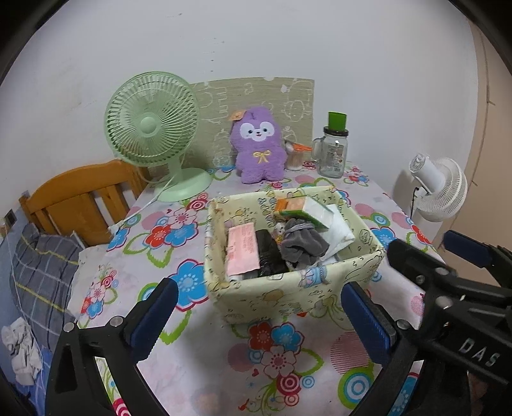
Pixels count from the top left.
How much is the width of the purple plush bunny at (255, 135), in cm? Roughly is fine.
12 centimetres
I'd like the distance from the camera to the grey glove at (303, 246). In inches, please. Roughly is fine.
8 inches
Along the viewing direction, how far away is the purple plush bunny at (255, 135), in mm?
479 millimetres
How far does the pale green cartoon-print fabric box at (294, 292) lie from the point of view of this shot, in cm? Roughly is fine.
18 centimetres
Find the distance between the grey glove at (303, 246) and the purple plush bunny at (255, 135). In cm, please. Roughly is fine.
37 centimetres
